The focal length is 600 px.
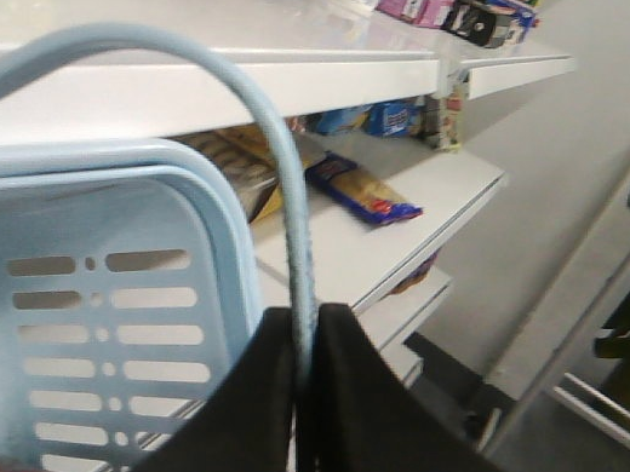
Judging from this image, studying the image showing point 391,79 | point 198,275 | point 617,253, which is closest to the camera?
point 198,275

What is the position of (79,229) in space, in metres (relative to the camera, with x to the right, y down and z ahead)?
(-0.106, -0.003, 0.269)

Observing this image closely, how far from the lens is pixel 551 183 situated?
1.452m

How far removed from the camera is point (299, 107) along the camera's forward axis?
13.13 inches

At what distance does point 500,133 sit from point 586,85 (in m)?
0.226

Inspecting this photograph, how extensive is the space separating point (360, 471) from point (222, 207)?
0.577 ft

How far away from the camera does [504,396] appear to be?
160.3 cm

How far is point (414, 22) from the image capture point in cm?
63.9

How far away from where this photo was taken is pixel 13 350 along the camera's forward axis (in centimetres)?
31.8

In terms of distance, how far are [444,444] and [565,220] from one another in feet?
4.947

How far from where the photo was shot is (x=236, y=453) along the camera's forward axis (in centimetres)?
6.9

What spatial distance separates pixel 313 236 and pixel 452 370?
1082 millimetres

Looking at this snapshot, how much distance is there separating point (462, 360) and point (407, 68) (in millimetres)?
1363

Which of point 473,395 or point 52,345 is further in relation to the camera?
point 473,395

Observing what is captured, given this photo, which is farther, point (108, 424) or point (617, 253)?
point (617, 253)

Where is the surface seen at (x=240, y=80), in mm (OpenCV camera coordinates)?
(-14, -30, 113)

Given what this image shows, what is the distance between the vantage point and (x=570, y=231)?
1.452 meters

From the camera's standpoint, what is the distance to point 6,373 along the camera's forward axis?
0.322m

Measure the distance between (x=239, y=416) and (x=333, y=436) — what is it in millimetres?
14

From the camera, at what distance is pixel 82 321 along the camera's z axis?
297mm

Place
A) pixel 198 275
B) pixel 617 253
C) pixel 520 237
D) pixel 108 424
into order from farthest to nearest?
pixel 520 237
pixel 617 253
pixel 108 424
pixel 198 275

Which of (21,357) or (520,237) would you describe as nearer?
(21,357)

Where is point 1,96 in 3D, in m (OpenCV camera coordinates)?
(-0.093, -0.042, 0.175)
